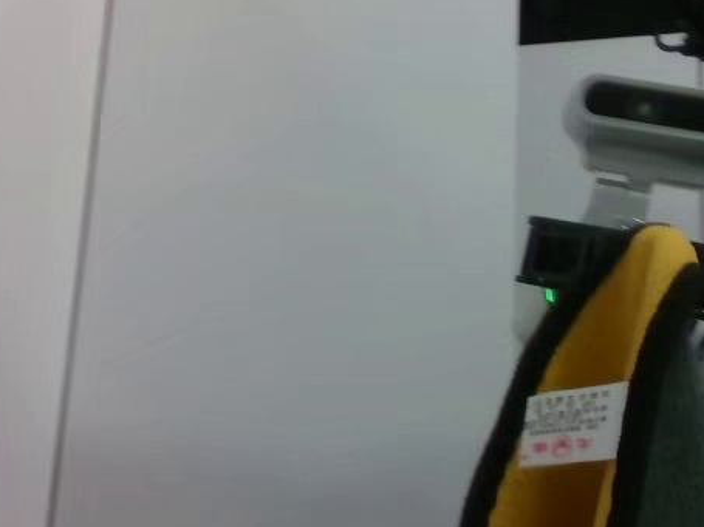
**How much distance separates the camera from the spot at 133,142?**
around 36.1 in

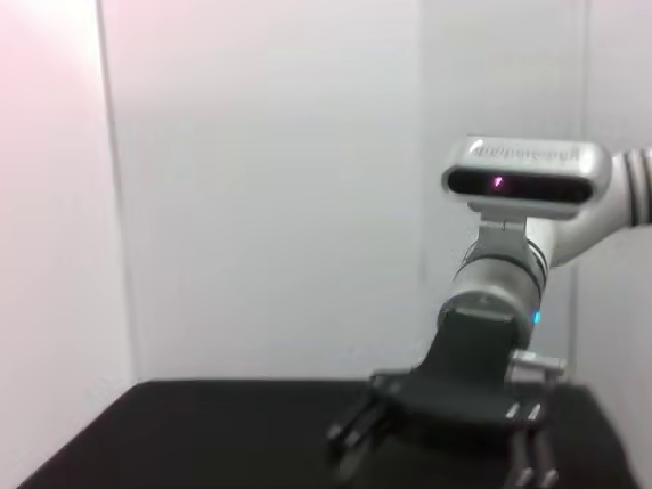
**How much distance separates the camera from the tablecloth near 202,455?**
around 29.1 in

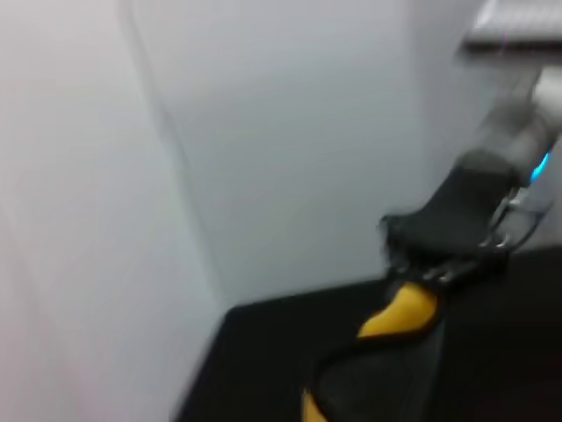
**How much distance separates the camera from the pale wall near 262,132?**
around 34.4 in

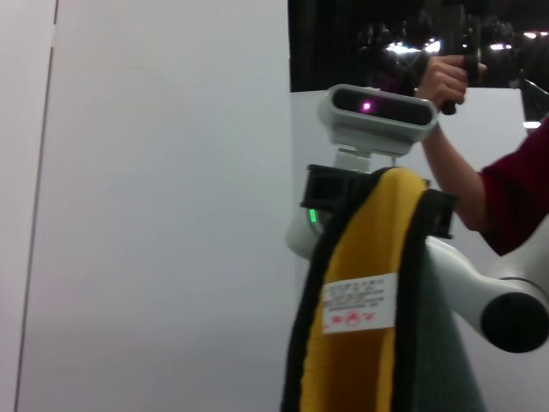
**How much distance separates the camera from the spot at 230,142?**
around 34.0 in

